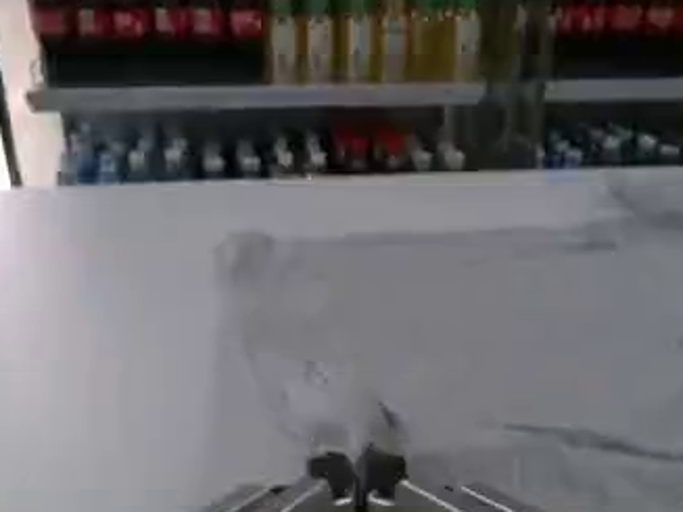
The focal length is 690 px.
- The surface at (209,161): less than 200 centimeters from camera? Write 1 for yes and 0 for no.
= 1
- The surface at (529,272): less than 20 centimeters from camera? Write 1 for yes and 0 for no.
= 0
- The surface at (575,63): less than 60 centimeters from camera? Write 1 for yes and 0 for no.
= 0
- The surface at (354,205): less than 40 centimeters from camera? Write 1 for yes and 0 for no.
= 0
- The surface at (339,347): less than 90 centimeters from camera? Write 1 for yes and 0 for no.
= 1
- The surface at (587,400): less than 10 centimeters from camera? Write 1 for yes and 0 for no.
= 0
